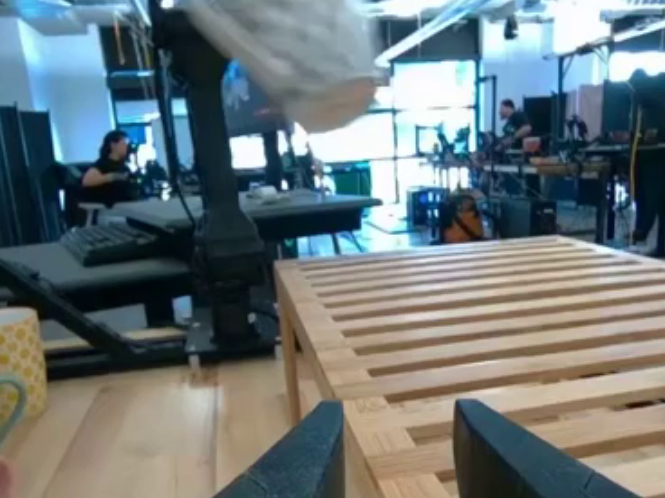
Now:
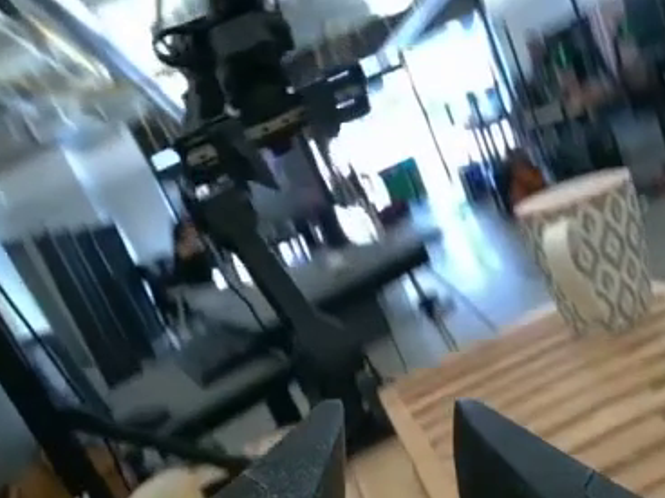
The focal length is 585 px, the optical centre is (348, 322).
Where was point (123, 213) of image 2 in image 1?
[61, 109]
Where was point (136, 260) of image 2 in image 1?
[58, 156]
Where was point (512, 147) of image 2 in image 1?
[463, 186]
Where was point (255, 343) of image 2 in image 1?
[158, 243]
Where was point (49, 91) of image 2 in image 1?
out of view
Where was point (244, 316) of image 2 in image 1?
[154, 220]
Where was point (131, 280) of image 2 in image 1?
[45, 179]
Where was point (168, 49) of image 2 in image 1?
out of view
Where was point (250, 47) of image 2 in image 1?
out of view
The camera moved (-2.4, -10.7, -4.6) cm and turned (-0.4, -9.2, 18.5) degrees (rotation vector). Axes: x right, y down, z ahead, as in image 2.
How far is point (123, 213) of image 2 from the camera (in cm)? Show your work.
Same point in image 1: (61, 109)
Lens distortion: small
With the camera's turn undone = (61, 109) rotated by (0.4, 9.2, -18.5) degrees = (120, 200)
Disparity in y = 200 - 213 = -13 px
Pixels from centre = 200 - 322 = -122 px
Depth = (focal length × move down - pixels from centre × move ahead) / disparity = (585 × (-10.7) - (-122) × (-4.6)) / (-13) = (-6259.5 - 561.2) / (-13) = -6820.7 / (-13) = 524.7 cm
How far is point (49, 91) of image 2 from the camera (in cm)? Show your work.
Same point in image 1: out of view, so can't triangulate
Estimated depth ≈ 490.8 cm
